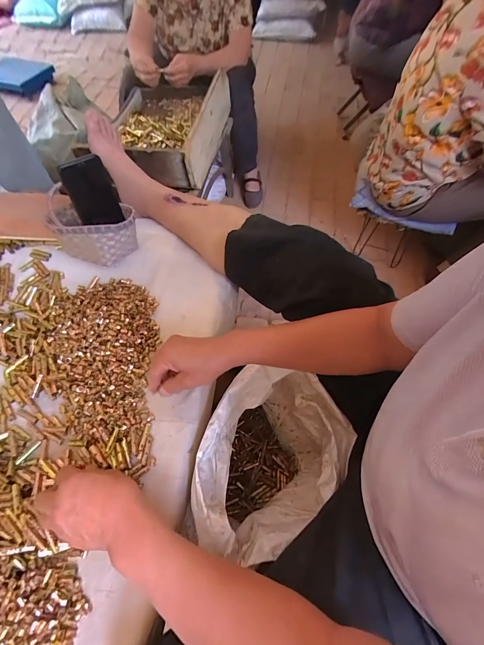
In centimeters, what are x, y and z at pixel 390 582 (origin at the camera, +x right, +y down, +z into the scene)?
(17.5, 30.8, 36.3)

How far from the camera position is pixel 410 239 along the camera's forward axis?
4.199 feet

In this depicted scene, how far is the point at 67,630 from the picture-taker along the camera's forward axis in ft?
1.194

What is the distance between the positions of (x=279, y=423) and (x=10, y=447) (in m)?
0.531

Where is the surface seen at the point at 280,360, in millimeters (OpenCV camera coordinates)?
(56, 55, 444)

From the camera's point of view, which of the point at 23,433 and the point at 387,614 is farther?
the point at 23,433

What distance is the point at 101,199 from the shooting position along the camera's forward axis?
1.867ft

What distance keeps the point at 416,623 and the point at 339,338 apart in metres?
0.322

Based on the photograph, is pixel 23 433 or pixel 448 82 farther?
pixel 448 82

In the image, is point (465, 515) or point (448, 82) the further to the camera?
point (448, 82)

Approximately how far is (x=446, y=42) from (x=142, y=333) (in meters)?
1.120

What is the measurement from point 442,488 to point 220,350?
286 mm

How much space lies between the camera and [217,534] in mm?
405

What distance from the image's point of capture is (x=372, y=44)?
174.8cm

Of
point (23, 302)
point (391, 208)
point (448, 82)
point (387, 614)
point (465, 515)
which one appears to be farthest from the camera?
point (391, 208)

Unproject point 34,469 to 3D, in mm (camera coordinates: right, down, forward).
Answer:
(-308, 218, 456)

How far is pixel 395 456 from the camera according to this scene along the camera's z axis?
349 mm

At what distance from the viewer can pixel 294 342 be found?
43.1cm

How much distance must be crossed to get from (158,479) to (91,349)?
24.0 centimetres

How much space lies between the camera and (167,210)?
0.653 m

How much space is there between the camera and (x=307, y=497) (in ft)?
1.801

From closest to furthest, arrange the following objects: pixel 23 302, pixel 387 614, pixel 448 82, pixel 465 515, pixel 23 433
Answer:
pixel 465 515 < pixel 387 614 < pixel 23 433 < pixel 23 302 < pixel 448 82

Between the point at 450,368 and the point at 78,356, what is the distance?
0.528 meters
